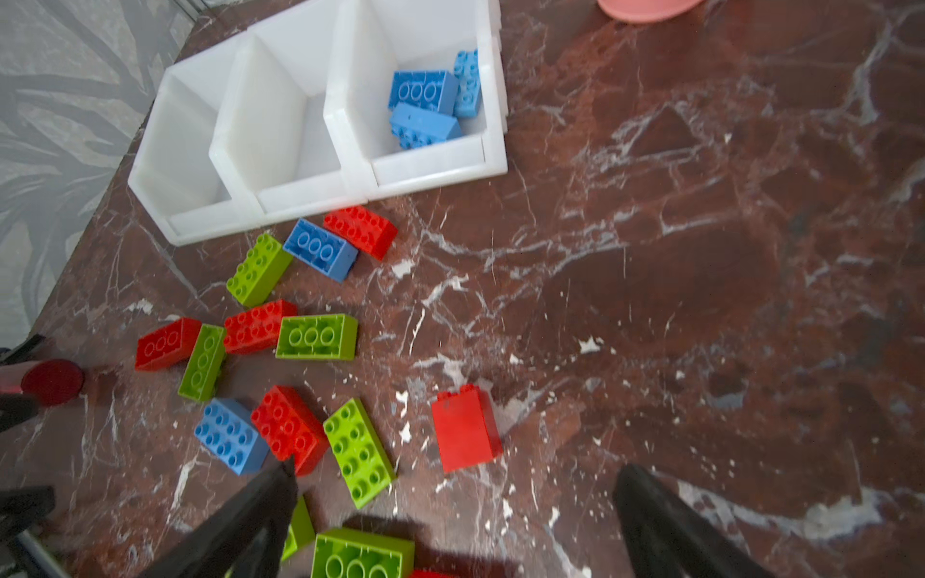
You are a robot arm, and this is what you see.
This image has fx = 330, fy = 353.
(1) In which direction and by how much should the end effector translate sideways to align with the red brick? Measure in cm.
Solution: Right by 1.1 cm.
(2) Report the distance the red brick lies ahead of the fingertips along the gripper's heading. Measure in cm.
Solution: 7.8 cm.
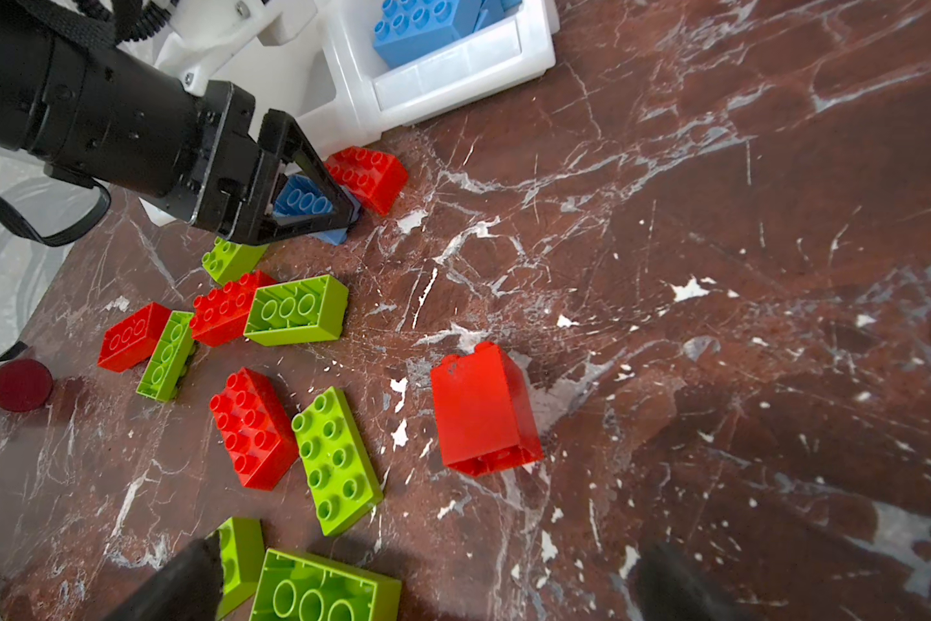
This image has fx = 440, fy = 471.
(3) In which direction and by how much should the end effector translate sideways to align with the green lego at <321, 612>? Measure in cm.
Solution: Left by 3.9 cm.
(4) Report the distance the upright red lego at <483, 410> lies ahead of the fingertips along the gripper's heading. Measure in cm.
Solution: 7.2 cm.
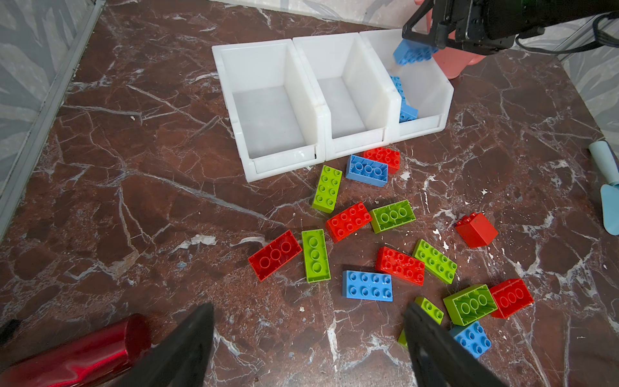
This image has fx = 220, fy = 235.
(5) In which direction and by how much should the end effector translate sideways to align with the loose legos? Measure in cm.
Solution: Right by 6.2 cm.
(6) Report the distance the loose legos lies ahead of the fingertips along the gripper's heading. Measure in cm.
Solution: 20.3 cm.
